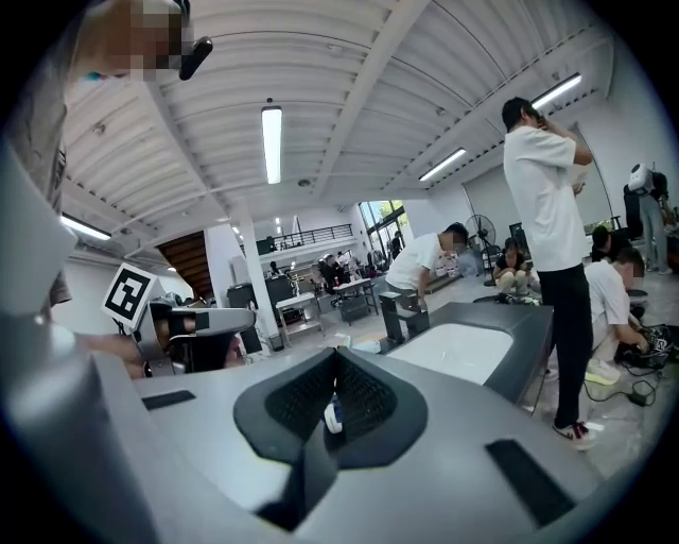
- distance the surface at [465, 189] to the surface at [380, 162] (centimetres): 265.3
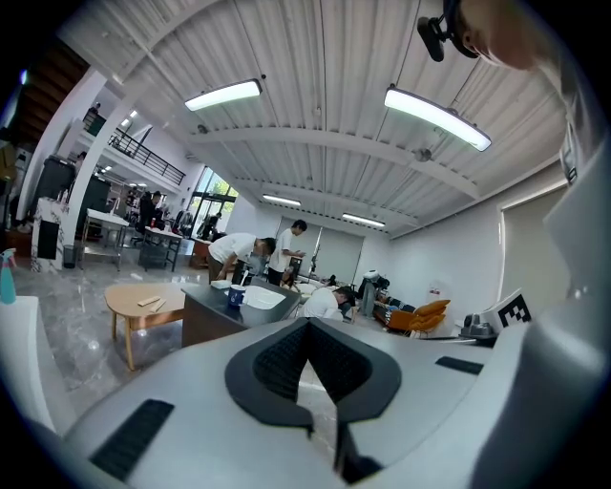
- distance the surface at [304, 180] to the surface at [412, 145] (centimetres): 241.3
